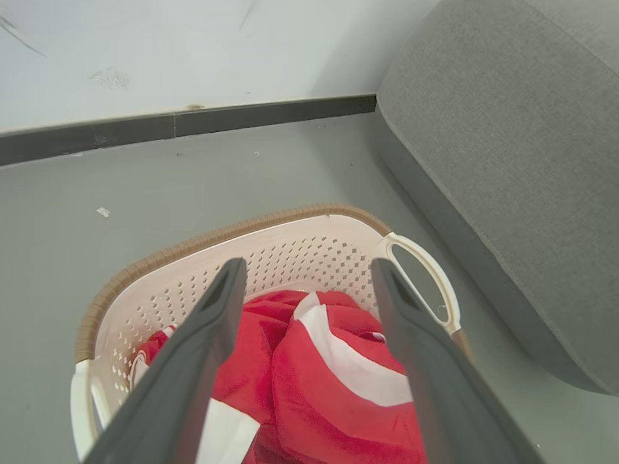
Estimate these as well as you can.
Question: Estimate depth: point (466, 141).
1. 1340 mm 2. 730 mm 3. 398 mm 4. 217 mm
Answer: 3

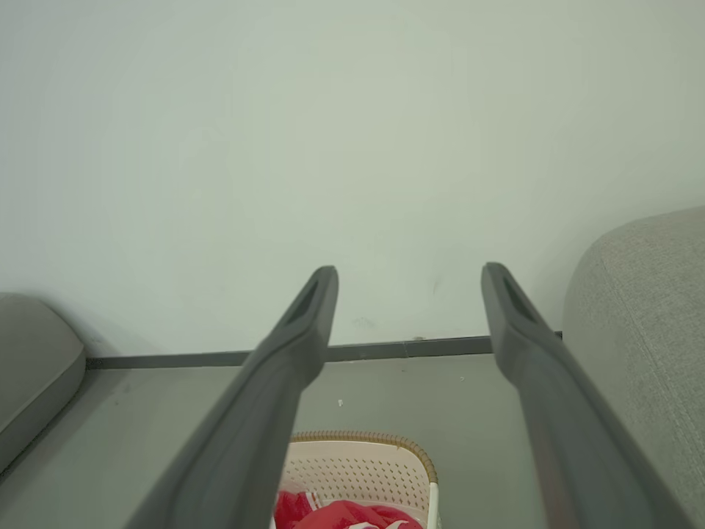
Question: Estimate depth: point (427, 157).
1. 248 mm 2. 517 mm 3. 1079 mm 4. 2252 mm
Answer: 2

